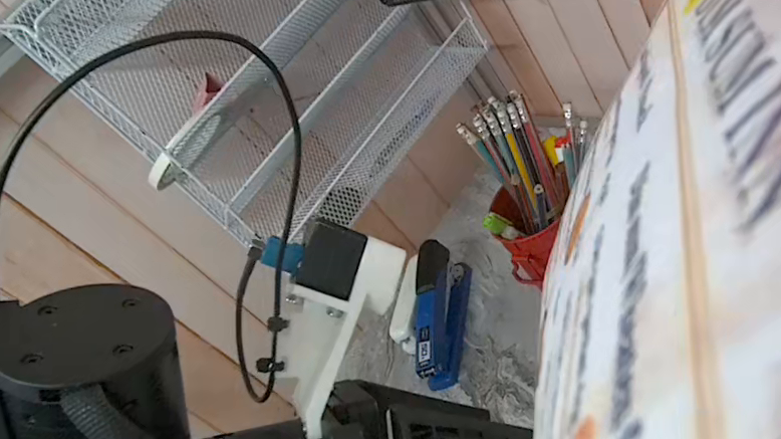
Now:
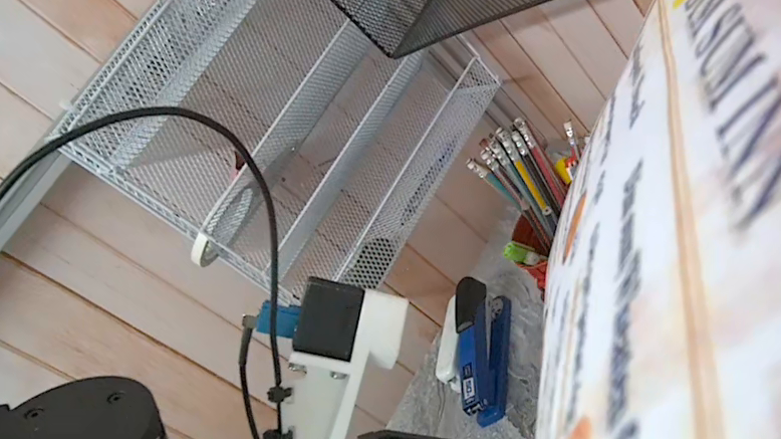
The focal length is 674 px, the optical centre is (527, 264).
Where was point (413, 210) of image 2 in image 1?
[384, 163]
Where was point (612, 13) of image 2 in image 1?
[612, 1]
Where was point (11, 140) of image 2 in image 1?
out of view
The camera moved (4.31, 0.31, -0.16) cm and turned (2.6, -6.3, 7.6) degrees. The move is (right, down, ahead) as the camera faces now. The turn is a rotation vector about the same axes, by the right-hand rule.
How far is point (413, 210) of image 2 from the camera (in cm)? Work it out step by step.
Match in image 1: (384, 163)
Lens distortion: small
Without the rotation = (384, 163) rotated by (-2.6, 6.3, -7.6) degrees = (451, 210)
Parallax in x = 451 - 413 = 38 px
Pixels from centre = 451 - 527 = -76 px
Depth = (focal length × move right - pixels from centre × move ahead) / parallax = (674 × 4.31 - (-76) × (-0.16)) / 38 = (2904.94 - 12.16) / 38 = 2892.78 / 38 = 76.1 cm
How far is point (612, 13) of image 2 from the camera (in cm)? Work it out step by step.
Match in image 1: (612, 1)
Lens distortion: small, but non-square pixels can throw off triangulation
Depth ≈ 68.7 cm
